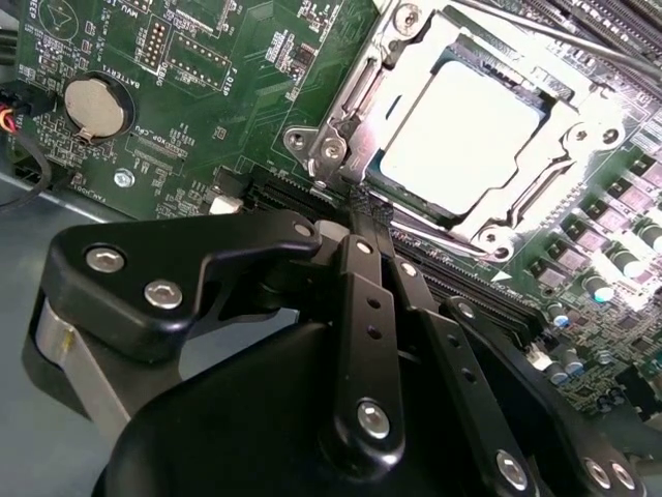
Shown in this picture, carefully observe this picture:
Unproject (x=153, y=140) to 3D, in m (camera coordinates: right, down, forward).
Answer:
(-0.065, -0.039, 0.150)

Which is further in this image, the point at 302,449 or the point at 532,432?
the point at 532,432

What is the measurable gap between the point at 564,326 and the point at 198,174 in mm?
173

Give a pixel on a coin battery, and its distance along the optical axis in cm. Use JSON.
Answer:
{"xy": [94, 107], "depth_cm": 13.8}

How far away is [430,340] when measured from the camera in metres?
0.090

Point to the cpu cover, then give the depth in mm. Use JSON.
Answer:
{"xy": [579, 140], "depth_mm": 137}

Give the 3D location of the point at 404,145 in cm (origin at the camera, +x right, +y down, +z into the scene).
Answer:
(2.6, -3.4, 13.9)

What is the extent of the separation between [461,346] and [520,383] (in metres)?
0.018

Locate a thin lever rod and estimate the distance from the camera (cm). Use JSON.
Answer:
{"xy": [590, 45], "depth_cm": 12.5}

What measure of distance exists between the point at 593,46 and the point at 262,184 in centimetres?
11.5

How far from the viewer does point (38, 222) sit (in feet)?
0.482

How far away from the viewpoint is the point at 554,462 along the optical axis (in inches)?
3.18

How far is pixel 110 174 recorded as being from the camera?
0.519 ft

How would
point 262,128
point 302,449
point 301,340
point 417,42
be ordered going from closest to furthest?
point 302,449
point 301,340
point 417,42
point 262,128

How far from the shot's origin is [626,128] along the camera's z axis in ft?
0.457

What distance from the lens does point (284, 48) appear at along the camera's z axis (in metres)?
0.132

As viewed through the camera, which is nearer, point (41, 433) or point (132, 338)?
point (132, 338)

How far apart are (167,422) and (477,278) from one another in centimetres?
14.7

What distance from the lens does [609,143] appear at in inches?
5.55

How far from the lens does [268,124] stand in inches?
5.71
